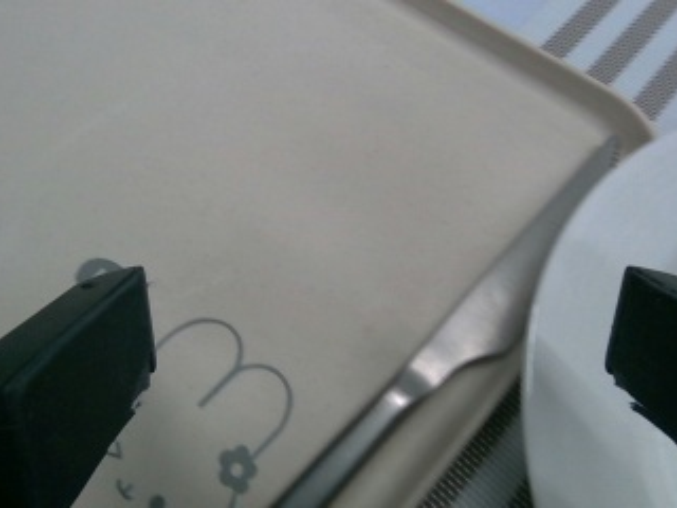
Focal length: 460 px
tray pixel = (259,172)
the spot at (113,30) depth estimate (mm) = 206
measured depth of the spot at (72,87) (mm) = 192
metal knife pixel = (481,322)
